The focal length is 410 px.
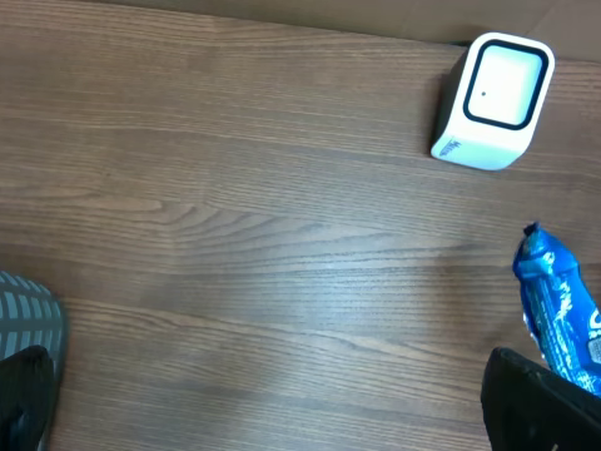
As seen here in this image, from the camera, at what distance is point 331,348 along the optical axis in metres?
0.447

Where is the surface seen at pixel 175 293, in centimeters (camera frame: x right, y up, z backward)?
(-13.9, -7.6, -44.2)

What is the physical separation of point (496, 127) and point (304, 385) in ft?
1.115

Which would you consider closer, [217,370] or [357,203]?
[217,370]

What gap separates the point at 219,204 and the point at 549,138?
1.336ft

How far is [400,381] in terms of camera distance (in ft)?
1.470

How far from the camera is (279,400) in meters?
0.432

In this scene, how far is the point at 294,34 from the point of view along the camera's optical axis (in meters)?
0.519

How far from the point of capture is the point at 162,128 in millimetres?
478

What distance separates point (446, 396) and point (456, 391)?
0.48 inches

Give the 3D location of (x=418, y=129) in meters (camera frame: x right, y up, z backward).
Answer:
(0.142, 0.116, -0.508)

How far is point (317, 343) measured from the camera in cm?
44.7

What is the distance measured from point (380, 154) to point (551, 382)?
0.436 meters

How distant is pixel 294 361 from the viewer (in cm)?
44.1

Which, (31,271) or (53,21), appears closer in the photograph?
(31,271)

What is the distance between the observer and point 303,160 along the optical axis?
486 mm

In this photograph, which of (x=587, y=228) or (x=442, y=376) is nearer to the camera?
(x=442, y=376)

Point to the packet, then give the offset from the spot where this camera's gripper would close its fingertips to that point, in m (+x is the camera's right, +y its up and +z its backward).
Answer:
(567,318), offset (0.213, -0.037, -0.234)

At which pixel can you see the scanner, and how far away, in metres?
[495, 100], 0.445 metres
